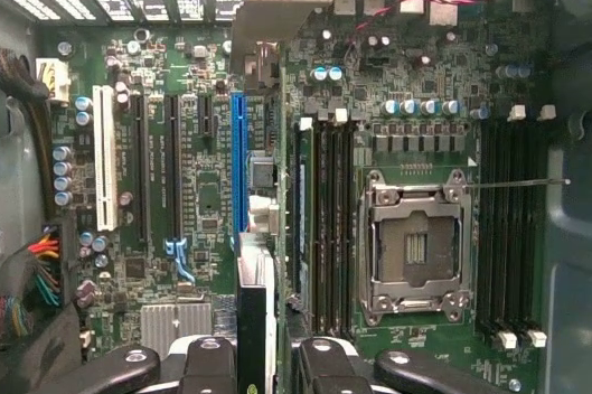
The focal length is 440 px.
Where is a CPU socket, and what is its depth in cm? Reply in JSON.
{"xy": [415, 225], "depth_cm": 28.6}
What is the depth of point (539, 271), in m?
0.296
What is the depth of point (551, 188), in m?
0.292
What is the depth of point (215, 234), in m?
0.281
